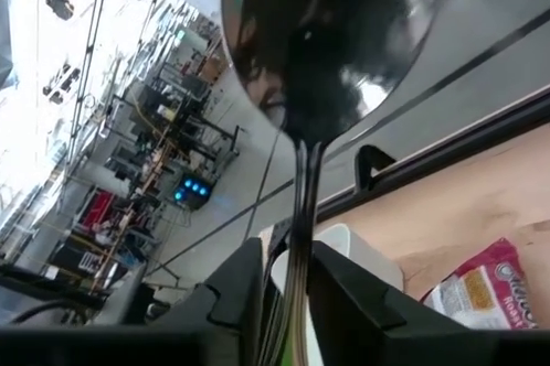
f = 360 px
Q1. Give me the side offset to the spoon, measured from the fingertips.
A1. 7 millimetres to the right

Q2. How much do I need to move up or down, in my own frame, to center the gripper on the spoon?
A2. 58 millimetres up

